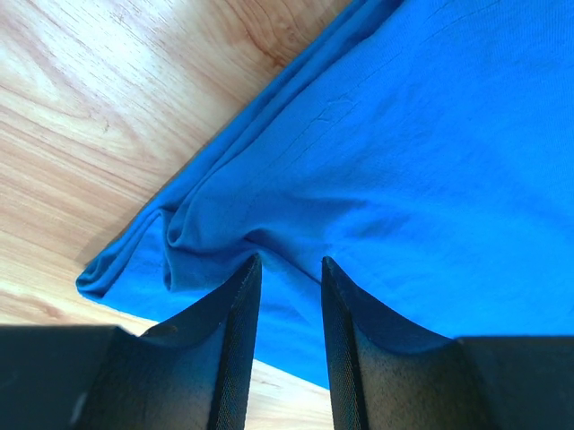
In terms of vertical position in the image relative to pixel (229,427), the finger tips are further up.
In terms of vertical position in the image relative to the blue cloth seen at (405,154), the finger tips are further down.
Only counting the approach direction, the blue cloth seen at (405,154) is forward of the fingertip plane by 2.2 centimetres.
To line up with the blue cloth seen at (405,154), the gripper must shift right.
